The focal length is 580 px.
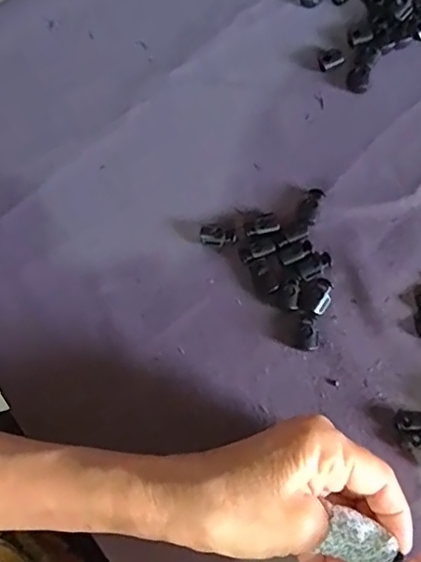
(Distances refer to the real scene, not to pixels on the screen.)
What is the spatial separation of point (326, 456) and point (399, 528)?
5.5cm

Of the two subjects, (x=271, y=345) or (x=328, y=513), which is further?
(x=271, y=345)

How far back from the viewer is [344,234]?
1.093 feet

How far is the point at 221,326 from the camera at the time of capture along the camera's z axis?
1.078 feet

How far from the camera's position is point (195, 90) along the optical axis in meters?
0.378

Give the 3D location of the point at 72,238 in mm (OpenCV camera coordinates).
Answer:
(-81, -24, 358)

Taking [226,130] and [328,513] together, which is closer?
[328,513]

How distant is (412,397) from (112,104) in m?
0.254

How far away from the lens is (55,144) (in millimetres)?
375

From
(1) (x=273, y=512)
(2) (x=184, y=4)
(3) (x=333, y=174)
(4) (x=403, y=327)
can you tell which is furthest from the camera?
(2) (x=184, y=4)

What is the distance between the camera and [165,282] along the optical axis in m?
0.342

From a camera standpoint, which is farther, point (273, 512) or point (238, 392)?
point (238, 392)

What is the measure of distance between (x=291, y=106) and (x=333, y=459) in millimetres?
222

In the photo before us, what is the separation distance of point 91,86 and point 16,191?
0.267ft

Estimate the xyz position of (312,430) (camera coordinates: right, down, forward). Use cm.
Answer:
(4.5, 6.7, 24.9)

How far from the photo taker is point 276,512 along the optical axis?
0.231m

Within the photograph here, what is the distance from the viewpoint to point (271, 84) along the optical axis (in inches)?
14.67

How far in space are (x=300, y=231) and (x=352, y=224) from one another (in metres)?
0.031

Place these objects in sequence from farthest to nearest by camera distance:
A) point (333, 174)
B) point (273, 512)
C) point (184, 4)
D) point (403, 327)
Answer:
1. point (184, 4)
2. point (333, 174)
3. point (403, 327)
4. point (273, 512)

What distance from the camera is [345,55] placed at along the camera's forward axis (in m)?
0.371

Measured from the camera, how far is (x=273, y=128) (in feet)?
1.196

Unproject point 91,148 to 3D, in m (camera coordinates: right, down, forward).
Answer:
(-0.072, -0.080, 0.374)

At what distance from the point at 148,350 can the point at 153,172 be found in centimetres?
11.3
